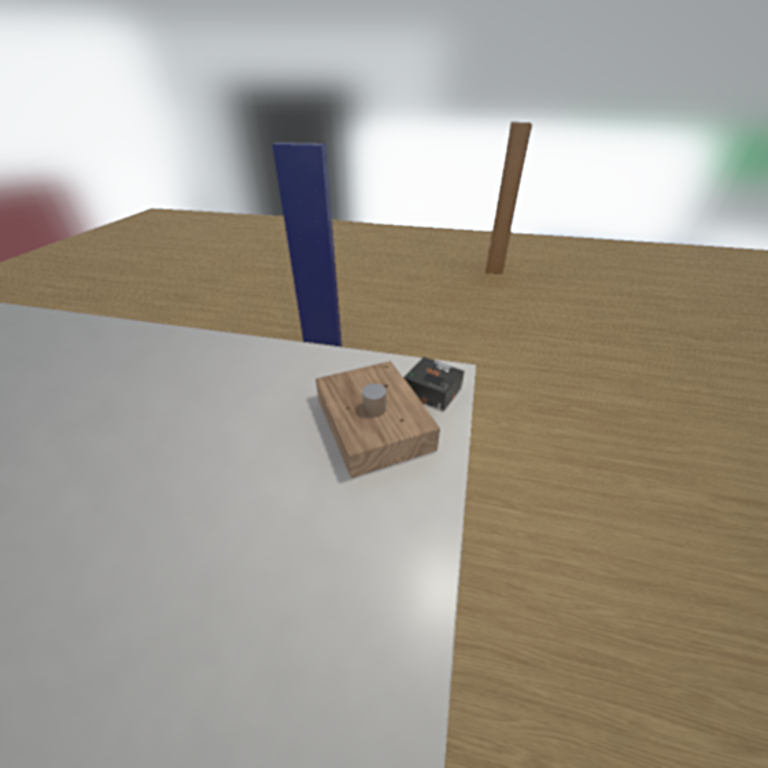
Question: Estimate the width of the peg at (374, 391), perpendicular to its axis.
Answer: 3.9 centimetres

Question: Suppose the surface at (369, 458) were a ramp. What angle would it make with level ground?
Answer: 90°

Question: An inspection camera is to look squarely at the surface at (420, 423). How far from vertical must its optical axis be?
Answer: 0°

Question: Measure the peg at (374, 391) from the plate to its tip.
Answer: 4.1 centimetres

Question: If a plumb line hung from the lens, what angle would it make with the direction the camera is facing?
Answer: 51°

